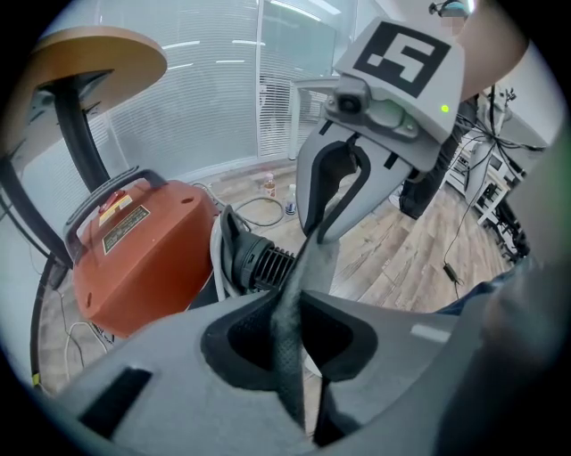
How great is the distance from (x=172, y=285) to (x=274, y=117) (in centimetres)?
134.9

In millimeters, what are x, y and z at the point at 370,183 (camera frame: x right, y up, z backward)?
(67, 33, -93)

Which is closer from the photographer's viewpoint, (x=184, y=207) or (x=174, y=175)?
(x=184, y=207)

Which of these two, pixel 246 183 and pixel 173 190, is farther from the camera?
pixel 246 183

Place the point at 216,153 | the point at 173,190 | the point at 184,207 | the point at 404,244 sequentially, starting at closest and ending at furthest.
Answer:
the point at 184,207
the point at 173,190
the point at 404,244
the point at 216,153

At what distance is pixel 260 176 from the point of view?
1.031 meters

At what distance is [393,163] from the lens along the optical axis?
0.268ft

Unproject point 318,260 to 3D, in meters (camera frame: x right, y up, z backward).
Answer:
(0.032, -0.036, -0.128)

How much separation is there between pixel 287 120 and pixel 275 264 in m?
1.394

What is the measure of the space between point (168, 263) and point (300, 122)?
1.484 metres

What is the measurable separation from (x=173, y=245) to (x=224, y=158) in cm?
119.4

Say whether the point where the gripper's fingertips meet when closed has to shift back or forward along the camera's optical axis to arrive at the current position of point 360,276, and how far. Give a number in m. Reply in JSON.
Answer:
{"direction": "forward", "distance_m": 0.407}

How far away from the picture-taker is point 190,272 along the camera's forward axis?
0.099 metres

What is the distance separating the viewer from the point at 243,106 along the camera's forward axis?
0.813 metres

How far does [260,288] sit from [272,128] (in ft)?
4.351

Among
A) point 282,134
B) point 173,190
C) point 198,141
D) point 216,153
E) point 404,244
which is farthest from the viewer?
point 282,134

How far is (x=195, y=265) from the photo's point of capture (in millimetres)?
104

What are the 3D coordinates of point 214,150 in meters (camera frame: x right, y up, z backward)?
(-0.575, 0.606, -0.934)

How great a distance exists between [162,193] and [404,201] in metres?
1.258

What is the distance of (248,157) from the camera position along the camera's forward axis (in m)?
1.139

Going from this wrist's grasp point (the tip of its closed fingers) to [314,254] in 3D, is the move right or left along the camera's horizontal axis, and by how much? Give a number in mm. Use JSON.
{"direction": "right", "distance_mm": 19}

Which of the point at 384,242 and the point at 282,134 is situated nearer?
the point at 384,242

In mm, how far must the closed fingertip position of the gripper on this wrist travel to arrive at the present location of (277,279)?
18

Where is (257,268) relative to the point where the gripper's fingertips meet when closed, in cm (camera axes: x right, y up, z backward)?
(-3.4, 1.2, -1.1)

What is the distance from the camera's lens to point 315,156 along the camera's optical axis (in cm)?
11.5

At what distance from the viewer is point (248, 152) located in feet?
3.636

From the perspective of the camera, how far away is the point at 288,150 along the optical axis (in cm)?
129.4
